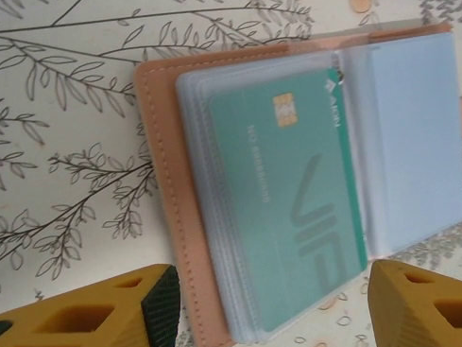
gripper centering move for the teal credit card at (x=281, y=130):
0.003 metres to the right, 0.019 metres up
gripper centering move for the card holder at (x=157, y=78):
0.036 metres to the left, 0.040 metres up
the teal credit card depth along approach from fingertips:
0.052 metres
